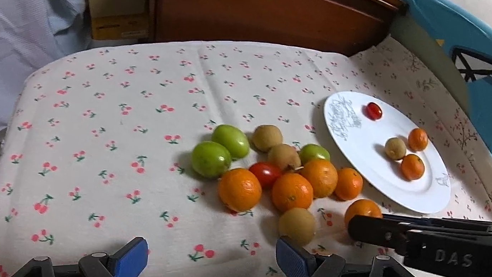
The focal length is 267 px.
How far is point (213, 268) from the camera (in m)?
0.171
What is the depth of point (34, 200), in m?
0.178
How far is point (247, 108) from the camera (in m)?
0.284
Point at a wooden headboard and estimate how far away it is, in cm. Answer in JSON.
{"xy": [265, 2], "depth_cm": 36.5}
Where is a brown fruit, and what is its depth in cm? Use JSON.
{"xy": [296, 226], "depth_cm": 17.5}
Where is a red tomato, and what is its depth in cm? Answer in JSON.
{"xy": [264, 173], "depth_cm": 20.7}
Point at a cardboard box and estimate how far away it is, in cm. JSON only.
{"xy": [116, 9], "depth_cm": 44.8}
